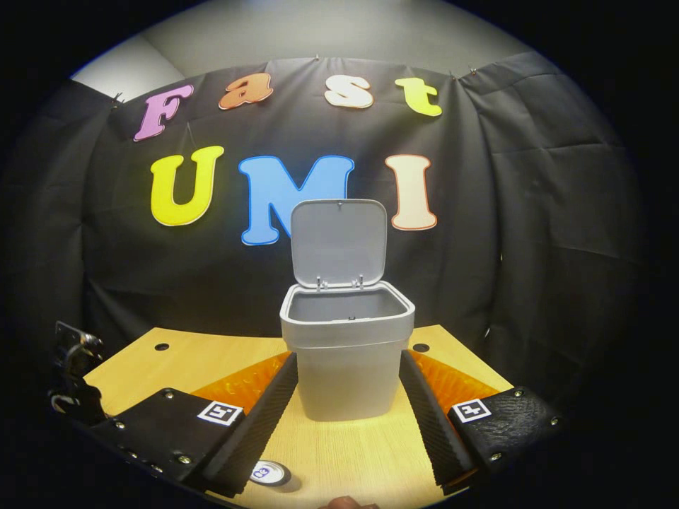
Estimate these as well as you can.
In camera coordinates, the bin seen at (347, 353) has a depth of 11.1 in.
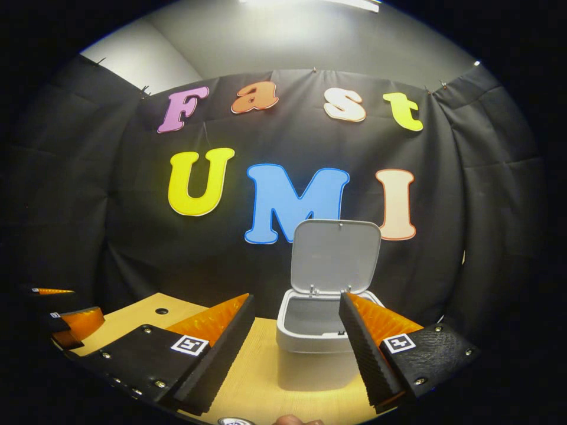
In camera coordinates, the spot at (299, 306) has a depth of 14.9 in.
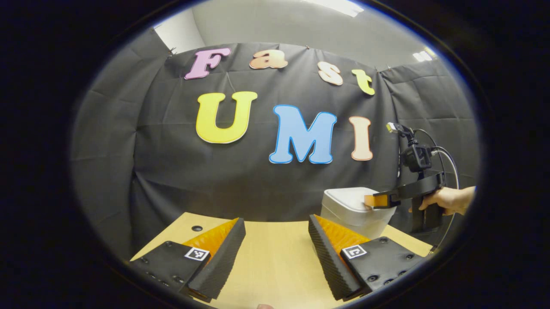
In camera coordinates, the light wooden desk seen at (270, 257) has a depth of 16.0 in.
